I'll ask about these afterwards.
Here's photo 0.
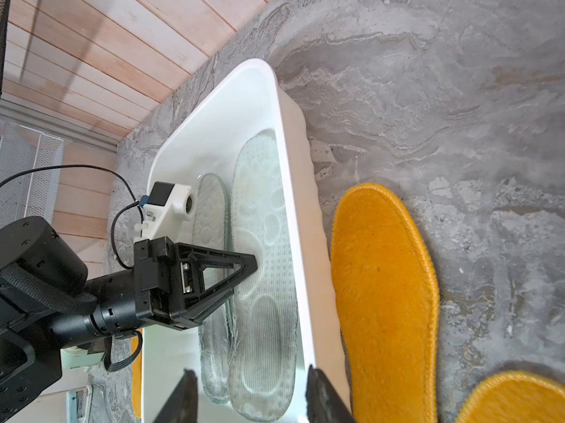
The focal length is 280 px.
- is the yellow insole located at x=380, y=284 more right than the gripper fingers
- Yep.
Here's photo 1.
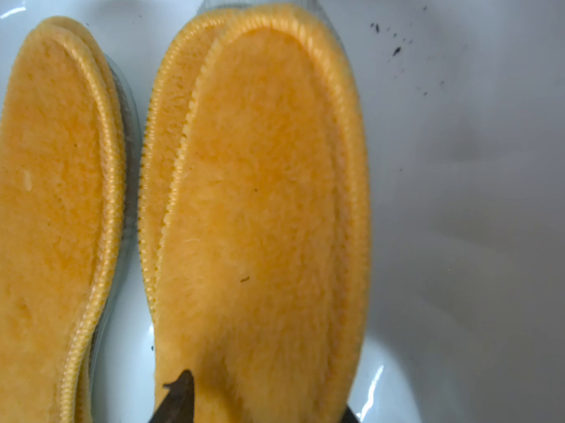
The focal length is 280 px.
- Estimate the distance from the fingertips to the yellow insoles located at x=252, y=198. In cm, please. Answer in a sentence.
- Distance is 6.1 centimeters.
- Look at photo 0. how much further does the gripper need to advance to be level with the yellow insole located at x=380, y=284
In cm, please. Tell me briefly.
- 10.6 centimeters more.
